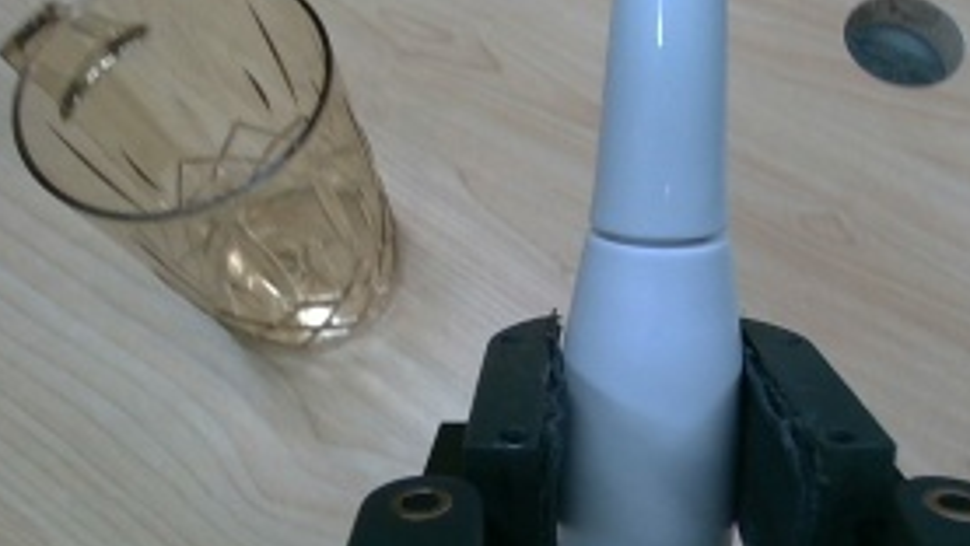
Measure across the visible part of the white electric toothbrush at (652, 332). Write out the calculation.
True size ≈ 2.0 cm
Edges: (569, 330), (737, 335)
Apparent size = √((737 − 569)² + (335 − 330)²) = 168 px
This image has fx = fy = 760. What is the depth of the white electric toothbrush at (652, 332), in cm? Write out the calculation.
Depth = focal length × true size / apparent size = 760 × 2.0 / 168 = 9.0 cm
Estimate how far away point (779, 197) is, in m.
0.29
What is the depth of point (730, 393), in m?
0.09
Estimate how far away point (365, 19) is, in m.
0.32
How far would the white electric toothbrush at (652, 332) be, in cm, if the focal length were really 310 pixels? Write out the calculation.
Depth = focal length × true size / apparent size = 310 × 2.0 / 168 = 3.7 cm
